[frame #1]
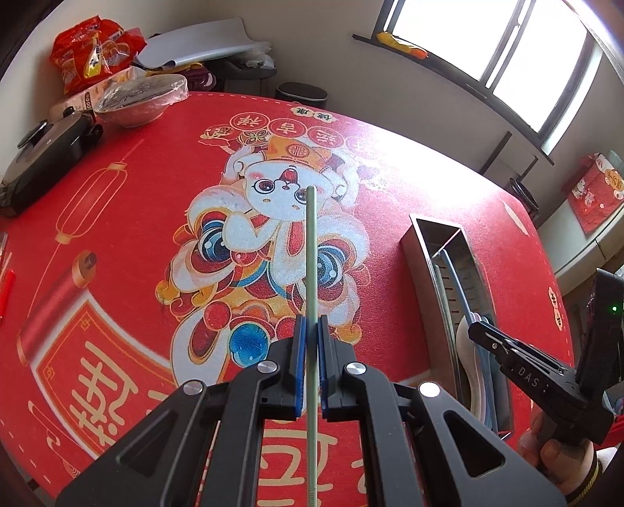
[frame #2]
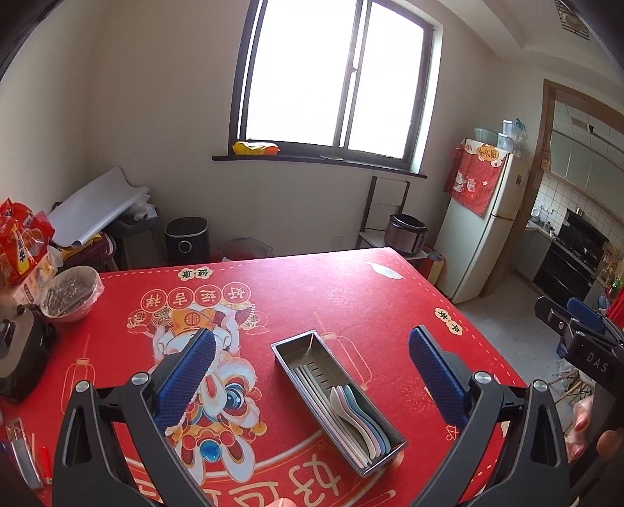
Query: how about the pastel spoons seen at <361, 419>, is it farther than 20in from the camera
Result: no
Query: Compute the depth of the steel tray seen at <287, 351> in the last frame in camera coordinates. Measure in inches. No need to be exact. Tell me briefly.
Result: Estimated at 17in.
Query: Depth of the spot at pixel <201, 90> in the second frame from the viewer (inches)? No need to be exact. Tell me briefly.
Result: 35in from the camera.
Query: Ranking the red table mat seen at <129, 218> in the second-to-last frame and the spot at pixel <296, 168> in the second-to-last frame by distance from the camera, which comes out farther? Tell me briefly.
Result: Probably the spot at pixel <296, 168> in the second-to-last frame.
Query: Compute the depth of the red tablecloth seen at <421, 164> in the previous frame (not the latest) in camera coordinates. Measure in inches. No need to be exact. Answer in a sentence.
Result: It's 17in away.
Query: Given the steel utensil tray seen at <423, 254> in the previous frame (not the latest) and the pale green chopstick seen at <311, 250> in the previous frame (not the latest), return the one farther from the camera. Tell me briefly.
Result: Looks like the steel utensil tray.
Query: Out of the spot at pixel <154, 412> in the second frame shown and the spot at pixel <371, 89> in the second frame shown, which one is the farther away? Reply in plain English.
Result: Farther: the spot at pixel <371, 89> in the second frame shown
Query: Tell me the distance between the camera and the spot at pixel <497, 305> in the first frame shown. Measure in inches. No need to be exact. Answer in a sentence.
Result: The depth is 11in.
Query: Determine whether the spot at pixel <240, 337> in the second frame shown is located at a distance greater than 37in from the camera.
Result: no
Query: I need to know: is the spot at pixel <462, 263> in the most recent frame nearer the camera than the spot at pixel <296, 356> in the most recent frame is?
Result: no
